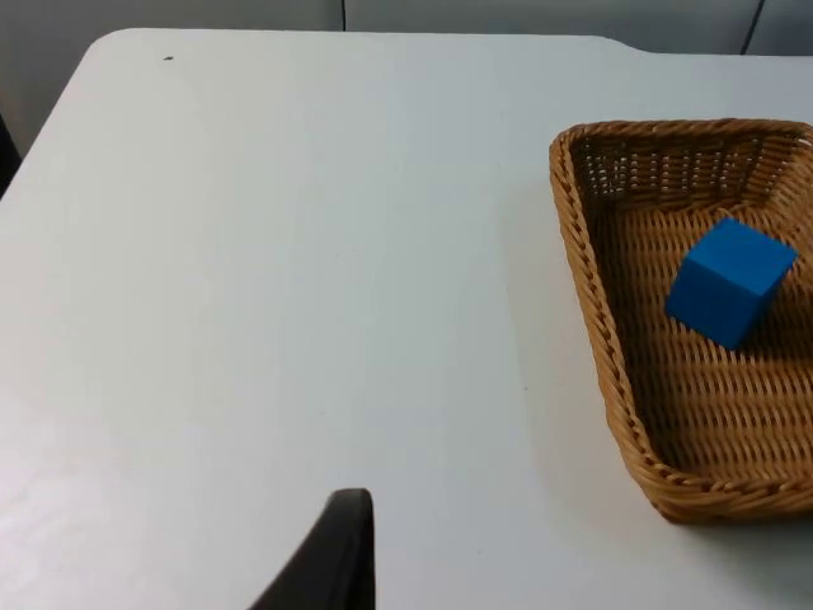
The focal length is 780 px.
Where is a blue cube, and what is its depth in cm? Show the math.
Position in the image: (729, 280)
Opposite edges: (697, 331), (756, 232)
Size in the image = √((756 − 697)² + (331 − 232)²) = 115 px
Physical size ≈ 7.0 cm
Depth = focal length × physical size ÷ size in the image = 780 × 7.0 ÷ 115 = 47.5 cm
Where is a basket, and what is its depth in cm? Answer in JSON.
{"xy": [590, 292], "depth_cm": 45.7}
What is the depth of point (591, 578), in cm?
41.1
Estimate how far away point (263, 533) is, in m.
0.43
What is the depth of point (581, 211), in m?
0.50
